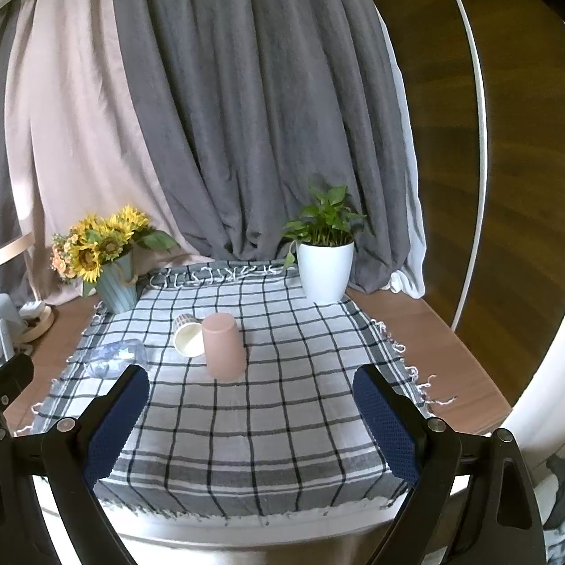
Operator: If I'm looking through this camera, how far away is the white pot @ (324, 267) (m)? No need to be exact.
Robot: 0.60 m.
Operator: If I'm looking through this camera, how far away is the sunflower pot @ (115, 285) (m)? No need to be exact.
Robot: 0.66 m.
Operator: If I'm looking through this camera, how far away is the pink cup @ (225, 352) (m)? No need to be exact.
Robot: 0.45 m.
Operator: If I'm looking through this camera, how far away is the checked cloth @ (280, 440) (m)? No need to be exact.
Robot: 0.35 m.
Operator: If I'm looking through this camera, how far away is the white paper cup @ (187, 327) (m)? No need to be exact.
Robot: 0.52 m.
